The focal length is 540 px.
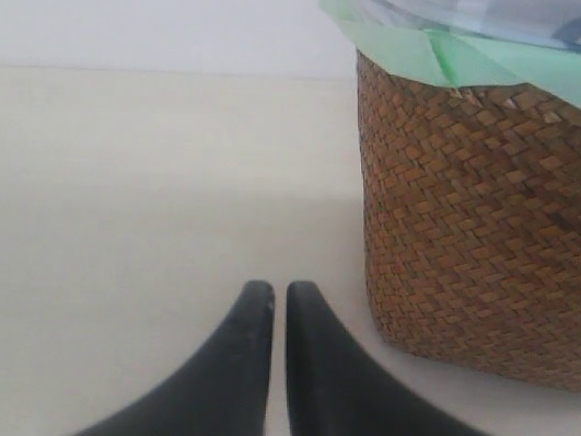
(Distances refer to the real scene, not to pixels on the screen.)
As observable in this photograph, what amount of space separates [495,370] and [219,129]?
1.151 feet

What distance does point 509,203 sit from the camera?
8.45 inches

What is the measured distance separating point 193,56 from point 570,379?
1.684ft

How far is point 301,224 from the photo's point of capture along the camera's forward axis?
0.432m

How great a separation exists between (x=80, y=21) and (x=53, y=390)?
18.22 inches

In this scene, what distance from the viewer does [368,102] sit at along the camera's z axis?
0.262 meters

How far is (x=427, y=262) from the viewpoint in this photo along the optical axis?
27.0 centimetres

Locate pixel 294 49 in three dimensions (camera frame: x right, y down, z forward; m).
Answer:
(0.005, -0.196, 0.622)

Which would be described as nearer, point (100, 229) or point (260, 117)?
point (100, 229)

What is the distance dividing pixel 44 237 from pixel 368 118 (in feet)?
0.903

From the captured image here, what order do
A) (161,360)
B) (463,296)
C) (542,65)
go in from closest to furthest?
(542,65) < (463,296) < (161,360)

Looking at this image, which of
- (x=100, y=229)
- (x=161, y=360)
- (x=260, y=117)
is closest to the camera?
(x=161, y=360)

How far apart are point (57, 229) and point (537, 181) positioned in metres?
0.349

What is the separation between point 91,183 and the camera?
0.470 metres

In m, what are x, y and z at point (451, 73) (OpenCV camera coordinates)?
(0.058, -0.052, 0.193)

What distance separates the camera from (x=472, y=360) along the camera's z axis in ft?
1.020

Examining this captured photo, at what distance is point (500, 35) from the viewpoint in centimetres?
18.2

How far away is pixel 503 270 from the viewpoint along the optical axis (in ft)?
0.797

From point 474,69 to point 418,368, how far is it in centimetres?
20.1

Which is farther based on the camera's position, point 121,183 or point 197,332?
point 121,183

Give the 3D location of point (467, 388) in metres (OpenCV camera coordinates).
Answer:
(0.102, 0.098, 0.318)

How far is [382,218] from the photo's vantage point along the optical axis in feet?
0.942

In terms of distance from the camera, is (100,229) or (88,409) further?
(100,229)
